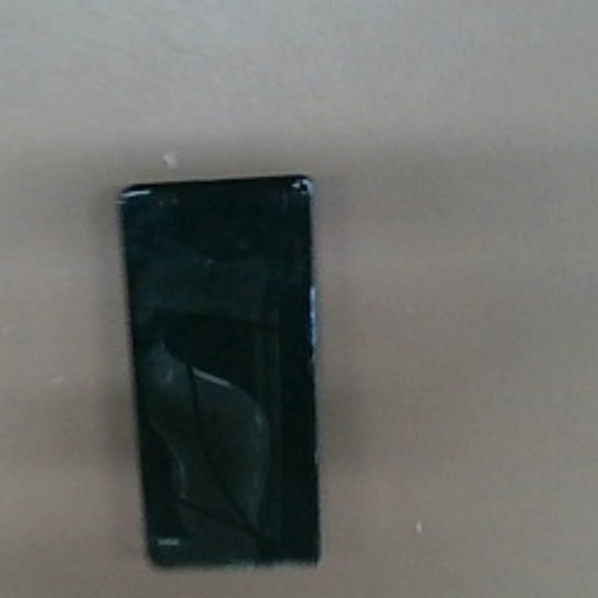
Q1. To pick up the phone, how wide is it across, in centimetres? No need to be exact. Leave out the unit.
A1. 7

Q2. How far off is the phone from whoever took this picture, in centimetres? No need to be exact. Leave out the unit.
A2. 35

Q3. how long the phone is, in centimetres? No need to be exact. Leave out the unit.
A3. 16

